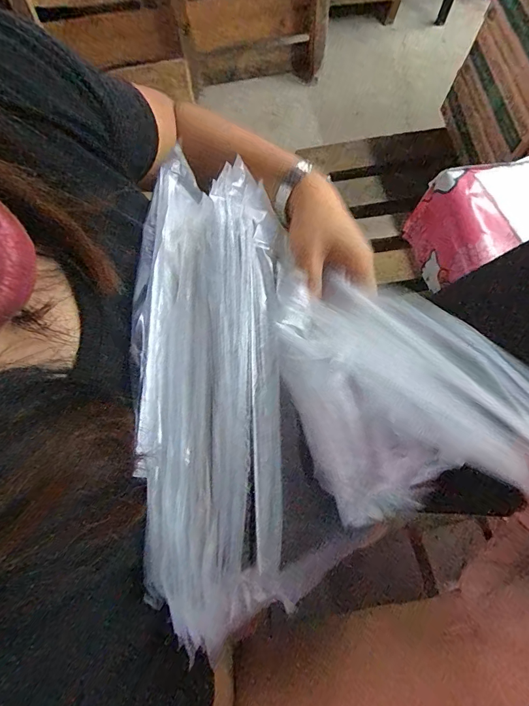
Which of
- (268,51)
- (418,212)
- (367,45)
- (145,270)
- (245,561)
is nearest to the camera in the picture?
(245,561)

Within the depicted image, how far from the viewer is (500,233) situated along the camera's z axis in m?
0.43

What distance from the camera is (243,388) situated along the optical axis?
0.26 metres

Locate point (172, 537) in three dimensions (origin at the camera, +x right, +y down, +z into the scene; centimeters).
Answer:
(-5.5, 11.0, 22.4)

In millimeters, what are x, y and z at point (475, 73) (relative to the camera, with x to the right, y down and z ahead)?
(589, -781, 1044)

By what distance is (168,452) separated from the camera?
238mm

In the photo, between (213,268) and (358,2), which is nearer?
(213,268)

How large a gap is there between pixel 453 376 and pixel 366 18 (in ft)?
6.44

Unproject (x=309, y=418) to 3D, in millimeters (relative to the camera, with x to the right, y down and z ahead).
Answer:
(32, 47, 270)

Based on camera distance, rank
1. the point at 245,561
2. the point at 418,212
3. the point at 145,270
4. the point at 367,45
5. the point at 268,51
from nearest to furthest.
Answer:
1. the point at 245,561
2. the point at 145,270
3. the point at 418,212
4. the point at 268,51
5. the point at 367,45

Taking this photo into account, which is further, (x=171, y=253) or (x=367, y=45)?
(x=367, y=45)

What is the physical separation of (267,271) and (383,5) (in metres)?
1.87

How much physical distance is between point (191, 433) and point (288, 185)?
0.25m

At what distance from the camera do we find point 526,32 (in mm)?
882

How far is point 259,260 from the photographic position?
294mm

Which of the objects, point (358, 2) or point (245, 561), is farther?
point (358, 2)

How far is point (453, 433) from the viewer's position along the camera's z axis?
8.57 inches

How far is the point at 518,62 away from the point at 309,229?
1016 millimetres

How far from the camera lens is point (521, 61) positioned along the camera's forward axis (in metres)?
0.91

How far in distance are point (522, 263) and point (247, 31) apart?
1.50 m

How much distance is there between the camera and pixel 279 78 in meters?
1.46

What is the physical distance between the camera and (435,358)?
9.27 inches

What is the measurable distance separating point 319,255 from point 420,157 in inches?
49.19
